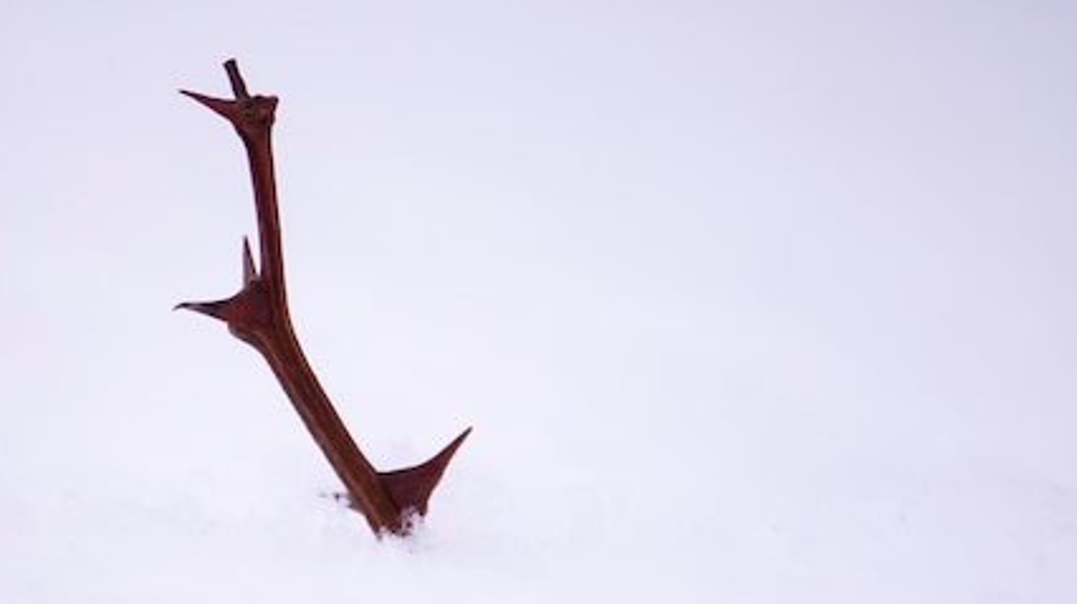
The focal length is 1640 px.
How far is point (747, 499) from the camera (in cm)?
25.9
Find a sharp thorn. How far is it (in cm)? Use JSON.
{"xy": [420, 481], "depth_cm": 23.4}
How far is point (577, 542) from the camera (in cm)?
24.9
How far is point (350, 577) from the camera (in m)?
0.231
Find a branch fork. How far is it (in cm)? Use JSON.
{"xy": [284, 350], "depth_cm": 21.1}
